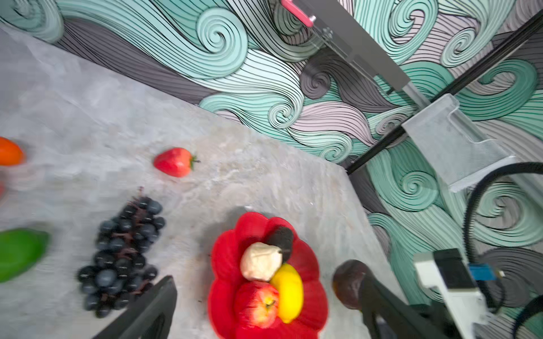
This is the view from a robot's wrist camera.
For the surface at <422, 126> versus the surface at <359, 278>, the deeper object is the surface at <422, 126>.
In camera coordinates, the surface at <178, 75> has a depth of 21 inches.
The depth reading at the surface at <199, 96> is 23 inches.
